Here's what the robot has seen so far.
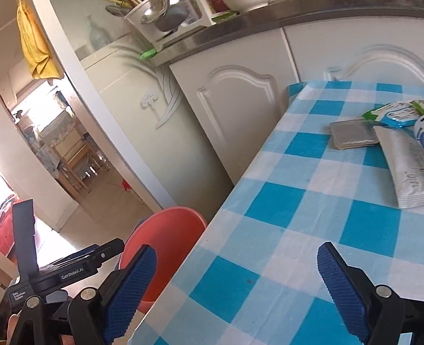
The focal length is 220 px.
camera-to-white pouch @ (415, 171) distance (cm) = 17.0
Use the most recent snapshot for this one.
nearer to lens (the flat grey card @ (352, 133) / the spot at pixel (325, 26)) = flat grey card @ (352, 133)
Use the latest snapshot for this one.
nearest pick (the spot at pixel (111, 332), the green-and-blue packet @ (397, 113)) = spot at pixel (111, 332)
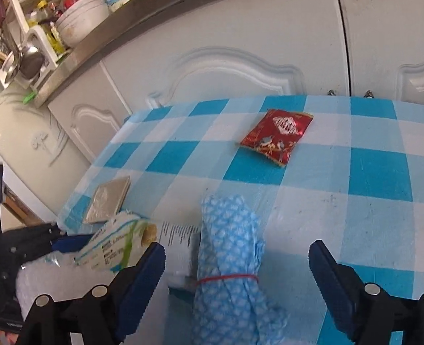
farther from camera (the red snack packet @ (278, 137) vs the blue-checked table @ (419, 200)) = red snack packet
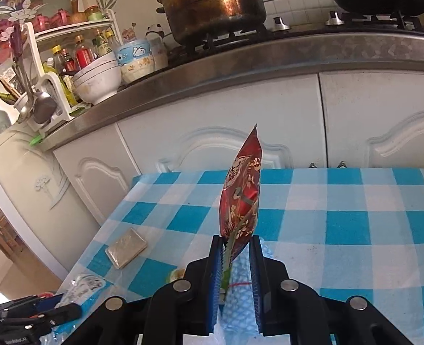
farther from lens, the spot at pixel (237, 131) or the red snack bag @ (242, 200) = spot at pixel (237, 131)
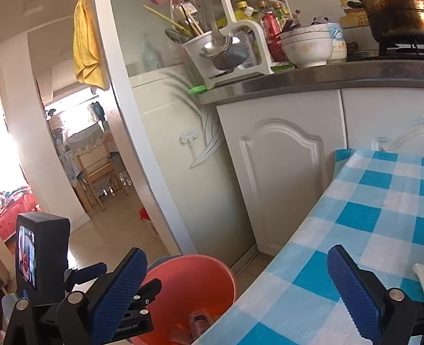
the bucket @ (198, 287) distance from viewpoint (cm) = 45.4
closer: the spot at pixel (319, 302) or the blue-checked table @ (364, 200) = spot at pixel (319, 302)
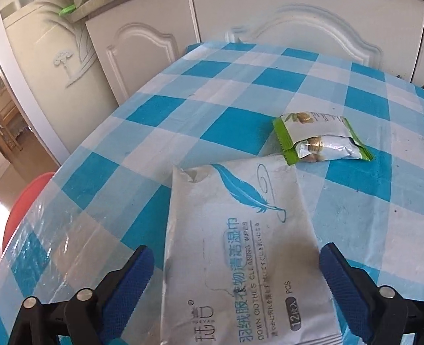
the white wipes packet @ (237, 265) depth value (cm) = 11.4
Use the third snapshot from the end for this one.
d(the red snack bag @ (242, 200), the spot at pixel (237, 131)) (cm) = 28.0
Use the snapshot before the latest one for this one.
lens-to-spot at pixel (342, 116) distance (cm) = 43.3
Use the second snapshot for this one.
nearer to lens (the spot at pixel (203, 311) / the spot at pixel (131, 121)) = spot at pixel (203, 311)
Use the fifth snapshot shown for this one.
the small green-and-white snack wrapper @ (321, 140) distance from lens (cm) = 15.0
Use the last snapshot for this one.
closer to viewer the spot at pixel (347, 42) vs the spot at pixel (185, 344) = spot at pixel (185, 344)
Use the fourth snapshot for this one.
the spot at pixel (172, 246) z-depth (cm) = 84.1
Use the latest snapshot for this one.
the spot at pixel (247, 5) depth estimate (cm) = 31.2
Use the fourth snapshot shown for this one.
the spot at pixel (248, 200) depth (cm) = 82.4
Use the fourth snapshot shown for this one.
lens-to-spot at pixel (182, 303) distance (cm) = 45.8
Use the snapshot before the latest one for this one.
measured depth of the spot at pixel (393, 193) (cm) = 26.8
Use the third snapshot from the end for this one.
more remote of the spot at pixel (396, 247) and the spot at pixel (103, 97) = spot at pixel (103, 97)
